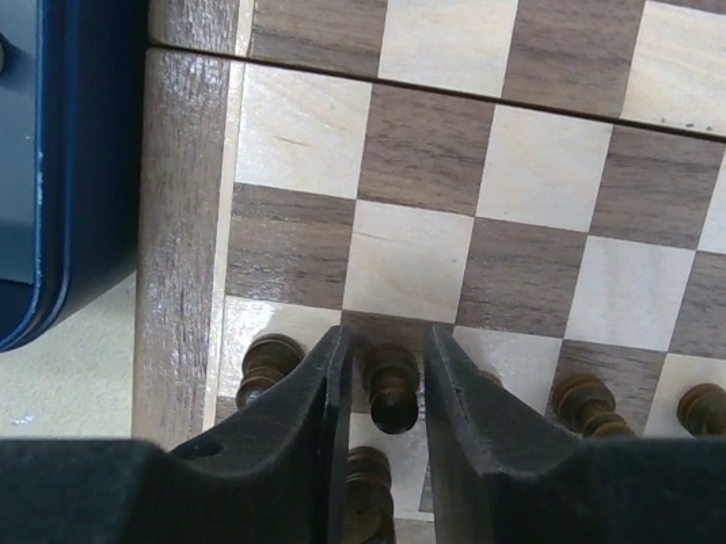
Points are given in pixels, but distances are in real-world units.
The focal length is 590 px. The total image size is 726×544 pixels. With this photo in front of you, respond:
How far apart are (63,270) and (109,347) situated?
68 mm

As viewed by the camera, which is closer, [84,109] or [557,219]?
[84,109]

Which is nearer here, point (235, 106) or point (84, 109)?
point (84, 109)

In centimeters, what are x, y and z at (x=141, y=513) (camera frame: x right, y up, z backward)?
(-1.4, -1.5, -3.7)

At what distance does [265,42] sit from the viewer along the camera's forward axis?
0.461 ft

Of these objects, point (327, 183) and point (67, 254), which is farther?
point (327, 183)

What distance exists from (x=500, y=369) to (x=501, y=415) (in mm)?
78

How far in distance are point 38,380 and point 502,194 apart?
15.4 cm

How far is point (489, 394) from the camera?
0.096m

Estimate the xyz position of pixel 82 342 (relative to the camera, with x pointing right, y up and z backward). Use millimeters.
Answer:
(-87, -22, -187)

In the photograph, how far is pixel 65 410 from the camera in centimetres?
19.3

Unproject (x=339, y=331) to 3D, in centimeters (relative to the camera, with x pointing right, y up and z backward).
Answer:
(-0.5, -1.4, -13.9)

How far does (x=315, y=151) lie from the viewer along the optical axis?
14.7 cm

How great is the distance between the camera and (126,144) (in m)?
0.143

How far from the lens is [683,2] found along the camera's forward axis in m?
0.138

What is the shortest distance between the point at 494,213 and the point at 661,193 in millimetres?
44

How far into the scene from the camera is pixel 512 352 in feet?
0.526

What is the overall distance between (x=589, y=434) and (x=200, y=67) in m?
0.131

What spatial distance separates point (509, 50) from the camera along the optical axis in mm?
141

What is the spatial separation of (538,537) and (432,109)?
0.114m

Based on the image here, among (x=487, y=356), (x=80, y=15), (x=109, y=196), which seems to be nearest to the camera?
(x=80, y=15)

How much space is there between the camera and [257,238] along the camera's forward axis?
15.2 centimetres

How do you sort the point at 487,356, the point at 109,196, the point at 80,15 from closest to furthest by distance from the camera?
the point at 80,15
the point at 109,196
the point at 487,356
